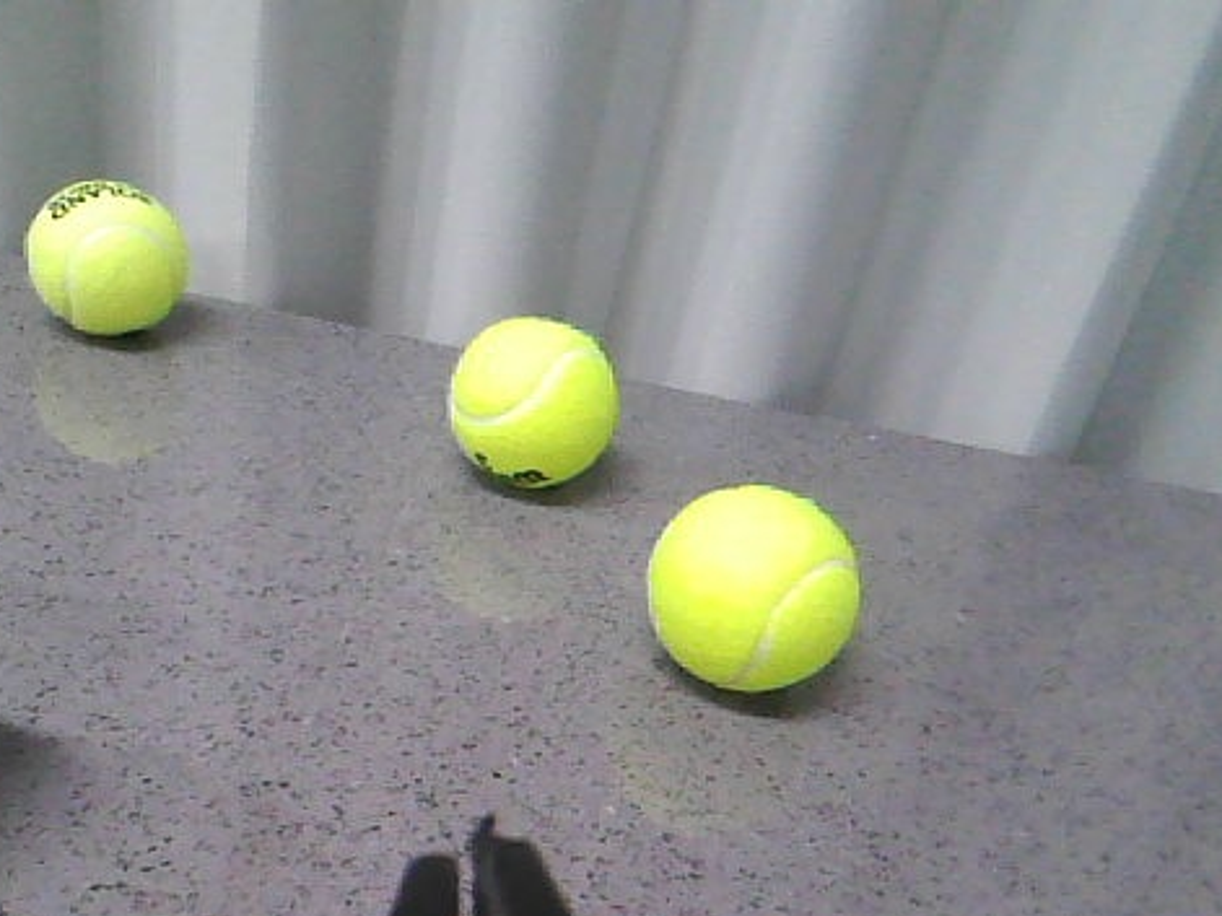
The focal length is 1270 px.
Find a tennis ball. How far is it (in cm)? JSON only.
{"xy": [756, 595], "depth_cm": 39.0}
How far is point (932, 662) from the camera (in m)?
0.46
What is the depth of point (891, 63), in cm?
55.8
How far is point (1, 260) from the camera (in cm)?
64.1
